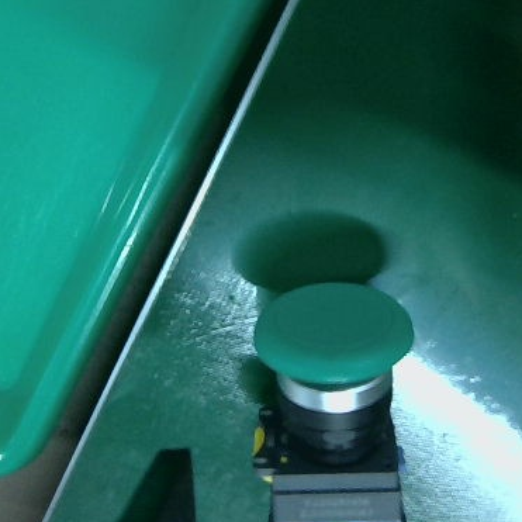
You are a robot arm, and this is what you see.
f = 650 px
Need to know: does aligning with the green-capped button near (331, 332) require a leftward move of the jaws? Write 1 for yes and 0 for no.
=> 1
